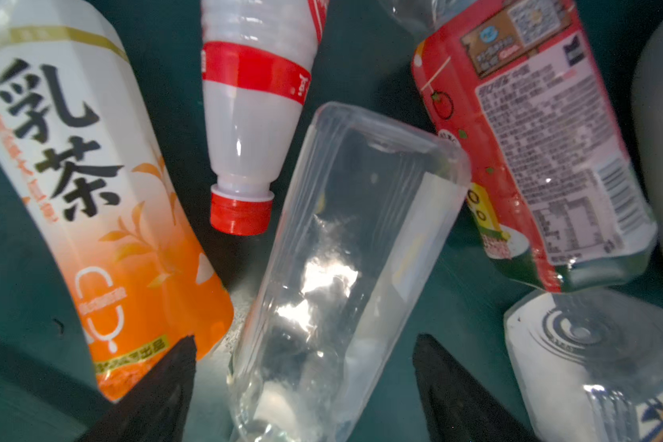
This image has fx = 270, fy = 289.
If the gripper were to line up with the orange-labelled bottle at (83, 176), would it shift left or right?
Left.
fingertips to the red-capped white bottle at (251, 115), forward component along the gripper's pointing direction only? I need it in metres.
0.052m.
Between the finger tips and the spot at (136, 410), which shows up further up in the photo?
The finger tips.
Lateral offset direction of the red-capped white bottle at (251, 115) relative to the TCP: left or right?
Left.
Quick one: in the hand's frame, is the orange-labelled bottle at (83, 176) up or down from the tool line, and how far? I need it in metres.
0.049m up.
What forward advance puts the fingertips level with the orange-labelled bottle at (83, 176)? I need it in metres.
0.033m.
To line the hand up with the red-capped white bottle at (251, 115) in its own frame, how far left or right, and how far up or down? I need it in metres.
0.019m left, 0.066m up.
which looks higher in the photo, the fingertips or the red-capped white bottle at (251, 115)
The red-capped white bottle at (251, 115).
